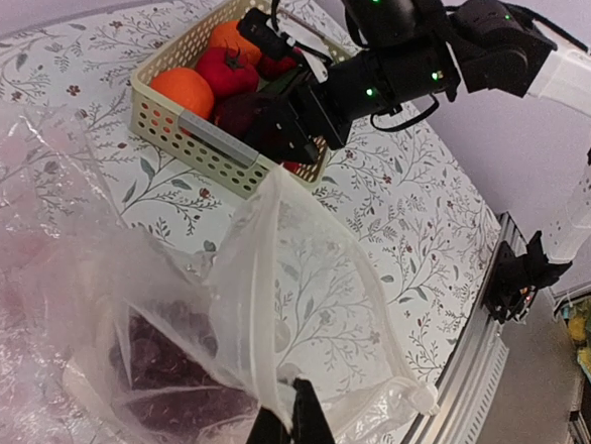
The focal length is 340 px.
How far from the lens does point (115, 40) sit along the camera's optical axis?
378 mm

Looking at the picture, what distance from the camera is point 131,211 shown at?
0.308m

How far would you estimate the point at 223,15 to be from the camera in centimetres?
41.6

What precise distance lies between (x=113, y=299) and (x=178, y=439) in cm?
13.6

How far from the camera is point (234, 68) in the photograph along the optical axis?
0.363 m

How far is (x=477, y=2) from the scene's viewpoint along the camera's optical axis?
0.220 m

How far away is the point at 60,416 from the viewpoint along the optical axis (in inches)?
8.11

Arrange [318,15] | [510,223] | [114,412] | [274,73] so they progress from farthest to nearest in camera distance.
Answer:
[510,223], [318,15], [274,73], [114,412]

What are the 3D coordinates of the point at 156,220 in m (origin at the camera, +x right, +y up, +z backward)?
(-0.135, 0.001, -0.317)

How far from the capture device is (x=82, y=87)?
32.8cm

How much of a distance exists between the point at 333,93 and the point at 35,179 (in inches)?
11.61

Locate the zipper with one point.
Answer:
[263,315]

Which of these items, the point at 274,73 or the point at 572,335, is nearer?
the point at 274,73

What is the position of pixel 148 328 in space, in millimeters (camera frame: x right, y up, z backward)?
(-128, -94, -273)

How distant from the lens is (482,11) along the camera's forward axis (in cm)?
21.0

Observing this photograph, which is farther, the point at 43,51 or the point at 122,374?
the point at 43,51

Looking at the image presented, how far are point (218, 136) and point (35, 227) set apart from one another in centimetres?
19.7

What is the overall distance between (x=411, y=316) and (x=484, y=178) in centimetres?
47.2
